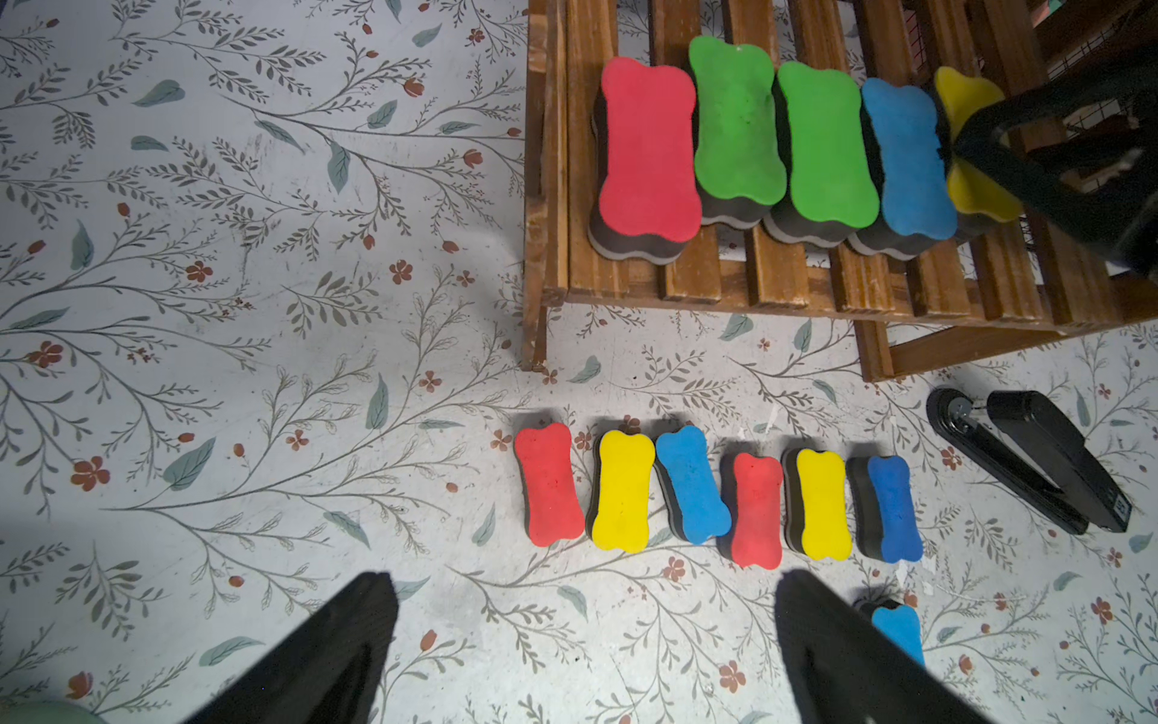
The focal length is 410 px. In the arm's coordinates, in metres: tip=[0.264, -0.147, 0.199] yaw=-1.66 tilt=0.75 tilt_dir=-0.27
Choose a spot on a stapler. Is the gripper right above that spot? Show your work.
Stapler: at (1027, 413)
Where the gripper would land: (533, 523)
Error right in the picture ≈ 0.344 m
Error up in the picture ≈ 0.067 m
Picture right, in the arm's axes = (cos(yaw), sin(yaw)) = (cos(-1.66), sin(-1.66)) = (-0.089, -0.996)
Picture up, in the arm's axes = (-sin(yaw), cos(yaw)) = (0.996, -0.089)
Move = error right · picture right + error up · picture up = 0.344 · (-0.089, -0.996) + 0.067 · (0.996, -0.089) = (0.036, -0.349) m
Target = tip + move = (0.264, -0.147) + (0.036, -0.349) = (0.300, -0.496) m
Distance to move = √(0.036² + (-0.349)²) = 0.351 m
Lined up (within 0.02 m)? 0.351 ≥ 0.02, so no
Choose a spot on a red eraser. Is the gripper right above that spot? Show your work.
Red eraser: at (540, 446)
Where the gripper would land: (533, 523)
Error right in the picture ≈ 0.003 m
Error up in the picture ≈ 0.044 m
Picture right, in the arm's axes = (cos(yaw), sin(yaw)) = (cos(-1.66), sin(-1.66)) = (-0.089, -0.996)
Picture up, in the arm's axes = (-sin(yaw), cos(yaw)) = (0.996, -0.089)
Move = error right · picture right + error up · picture up = 0.003 · (-0.089, -0.996) + 0.044 · (0.996, -0.089) = (0.044, -0.007) m
Target = tip + move = (0.264, -0.147) + (0.044, -0.007) = (0.308, -0.154) m
Distance to move = √(0.044² + (-0.007)²) = 0.045 m
Lined up (within 0.02 m)? 0.045 ≥ 0.02, so no
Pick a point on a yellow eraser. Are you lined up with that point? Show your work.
Yellow eraser: at (625, 450)
Where the gripper would land: (533, 523)
Error right in the picture ≈ 0.061 m
Error up in the picture ≈ 0.042 m
Picture right, in the arm's axes = (cos(yaw), sin(yaw)) = (cos(-1.66), sin(-1.66)) = (-0.089, -0.996)
Picture up, in the arm's axes = (-sin(yaw), cos(yaw)) = (0.996, -0.089)
Move = error right · picture right + error up · picture up = 0.061 · (-0.089, -0.996) + 0.042 · (0.996, -0.089) = (0.036, -0.064) m
Target = tip + move = (0.264, -0.147) + (0.036, -0.064) = (0.300, -0.211) m
Distance to move = √(0.036² + (-0.064)²) = 0.073 m
Lined up (within 0.02 m)? 0.073 ≥ 0.02, so no
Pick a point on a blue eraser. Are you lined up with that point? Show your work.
Blue eraser: at (681, 448)
Where the gripper would land: (533, 523)
Error right in the picture ≈ 0.101 m
Error up in the picture ≈ 0.044 m
Picture right, in the arm's axes = (cos(yaw), sin(yaw)) = (cos(-1.66), sin(-1.66)) = (-0.089, -0.996)
Picture up, in the arm's axes = (-sin(yaw), cos(yaw)) = (0.996, -0.089)
Move = error right · picture right + error up · picture up = 0.101 · (-0.089, -0.996) + 0.044 · (0.996, -0.089) = (0.035, -0.105) m
Target = tip + move = (0.264, -0.147) + (0.035, -0.105) = (0.299, -0.252) m
Distance to move = √(0.035² + (-0.105)²) = 0.111 m
Lined up (within 0.02 m)? 0.111 ≥ 0.02, so no
